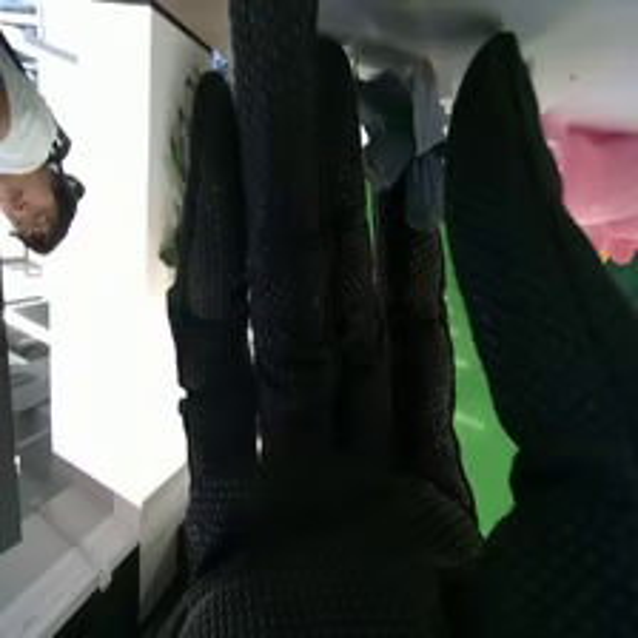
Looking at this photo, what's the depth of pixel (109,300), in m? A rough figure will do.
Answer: Approximately 2.27 m.
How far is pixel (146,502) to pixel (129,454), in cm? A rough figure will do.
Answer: Approximately 36 cm.
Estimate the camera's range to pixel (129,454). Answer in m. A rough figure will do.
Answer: Approximately 2.42 m.
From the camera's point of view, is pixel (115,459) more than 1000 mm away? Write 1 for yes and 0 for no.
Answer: 1
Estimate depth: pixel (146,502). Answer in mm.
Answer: Approximately 2644 mm.
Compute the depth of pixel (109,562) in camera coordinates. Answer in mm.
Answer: Approximately 2326 mm.
